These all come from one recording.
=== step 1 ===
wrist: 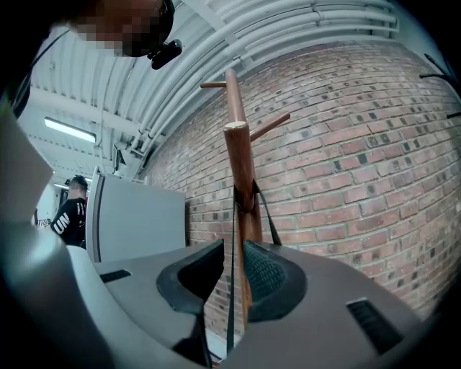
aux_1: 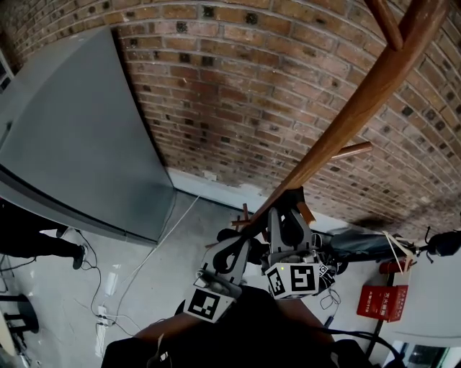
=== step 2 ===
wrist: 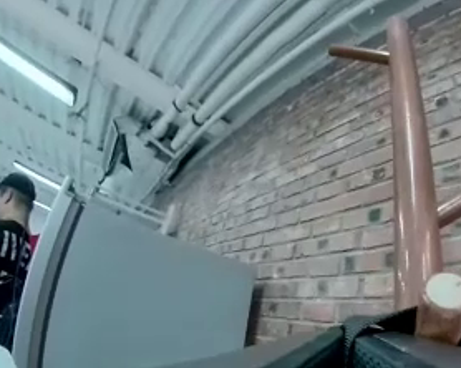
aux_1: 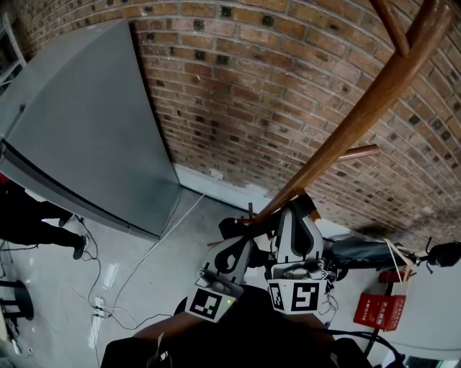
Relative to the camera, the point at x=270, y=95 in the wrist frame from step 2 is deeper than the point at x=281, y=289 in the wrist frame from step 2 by 87.1 centimetres.
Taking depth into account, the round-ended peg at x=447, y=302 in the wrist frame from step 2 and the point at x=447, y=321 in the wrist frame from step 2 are 0.7 centimetres apart.
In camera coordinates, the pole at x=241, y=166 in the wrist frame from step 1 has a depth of 9.8 centimetres.
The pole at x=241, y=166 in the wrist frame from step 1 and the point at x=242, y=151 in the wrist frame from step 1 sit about 1.5 centimetres from each other.
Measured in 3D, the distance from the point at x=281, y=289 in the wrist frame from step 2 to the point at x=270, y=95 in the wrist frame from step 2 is 123.6 centimetres.
